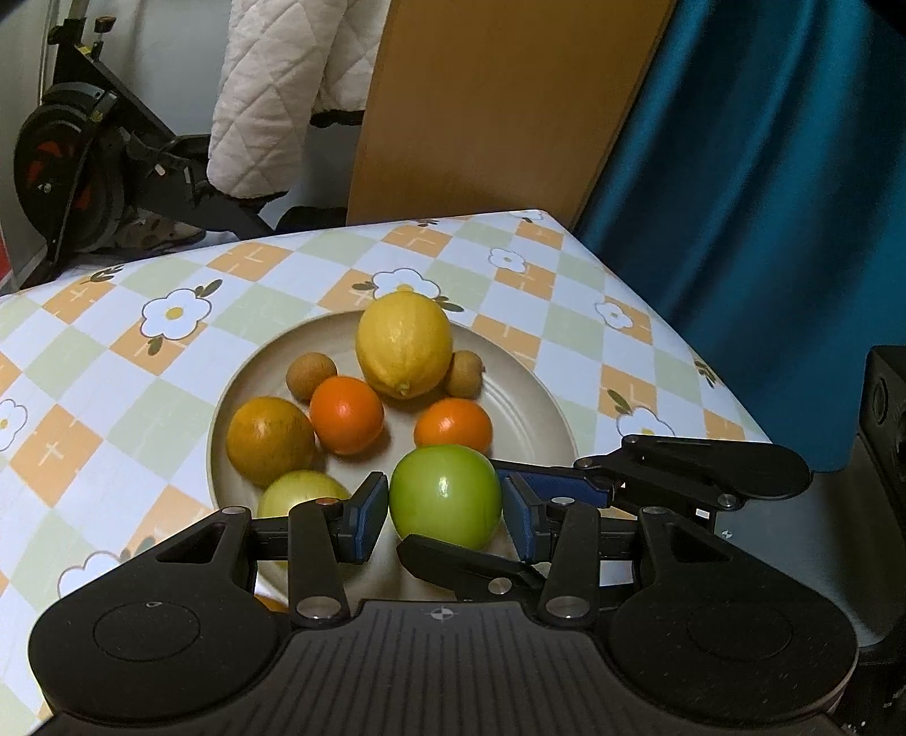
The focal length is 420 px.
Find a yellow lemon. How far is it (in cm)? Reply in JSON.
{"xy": [404, 344], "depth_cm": 22.0}
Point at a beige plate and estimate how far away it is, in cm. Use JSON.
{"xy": [527, 391], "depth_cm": 26.1}
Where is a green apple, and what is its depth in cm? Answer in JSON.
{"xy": [445, 496], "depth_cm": 14.5}
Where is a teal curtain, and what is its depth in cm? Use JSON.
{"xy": [765, 199], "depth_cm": 34.6}
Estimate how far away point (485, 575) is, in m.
0.121
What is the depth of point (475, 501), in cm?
14.6
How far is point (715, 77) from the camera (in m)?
0.330
